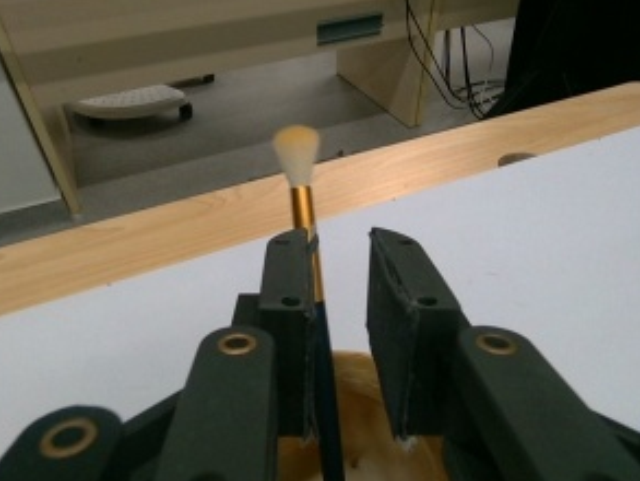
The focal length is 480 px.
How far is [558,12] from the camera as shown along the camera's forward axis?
121.3 cm

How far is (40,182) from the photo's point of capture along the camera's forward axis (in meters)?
1.231

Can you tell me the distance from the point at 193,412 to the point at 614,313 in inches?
10.86

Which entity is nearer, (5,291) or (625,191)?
(5,291)

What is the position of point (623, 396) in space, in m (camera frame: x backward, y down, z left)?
(-0.229, 0.073, -0.141)

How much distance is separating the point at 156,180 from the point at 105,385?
1.323 m

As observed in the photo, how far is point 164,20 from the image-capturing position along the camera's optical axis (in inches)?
45.67

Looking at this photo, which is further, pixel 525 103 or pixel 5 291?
pixel 525 103

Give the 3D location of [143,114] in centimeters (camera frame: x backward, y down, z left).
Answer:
(-165.3, -44.7, 63.2)

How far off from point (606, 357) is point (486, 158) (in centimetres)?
22.5

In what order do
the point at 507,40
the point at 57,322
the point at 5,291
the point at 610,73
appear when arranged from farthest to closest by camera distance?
the point at 507,40, the point at 610,73, the point at 5,291, the point at 57,322

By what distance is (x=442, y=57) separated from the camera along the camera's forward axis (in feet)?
5.561

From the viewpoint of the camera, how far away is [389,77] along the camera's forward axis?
175.0cm

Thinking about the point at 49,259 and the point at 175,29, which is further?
the point at 175,29

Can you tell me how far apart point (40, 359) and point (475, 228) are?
27.3cm

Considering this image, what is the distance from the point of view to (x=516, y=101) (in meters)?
1.388

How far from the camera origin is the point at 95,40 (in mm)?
1119

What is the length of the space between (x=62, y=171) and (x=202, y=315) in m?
1.190

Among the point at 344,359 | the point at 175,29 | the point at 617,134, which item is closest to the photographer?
the point at 344,359

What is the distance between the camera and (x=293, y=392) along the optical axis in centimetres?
7.7

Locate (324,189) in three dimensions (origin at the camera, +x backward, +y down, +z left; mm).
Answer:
(-393, -42, -3)

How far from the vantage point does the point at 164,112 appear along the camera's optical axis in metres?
1.808

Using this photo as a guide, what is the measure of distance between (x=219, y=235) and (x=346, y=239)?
9.7 cm
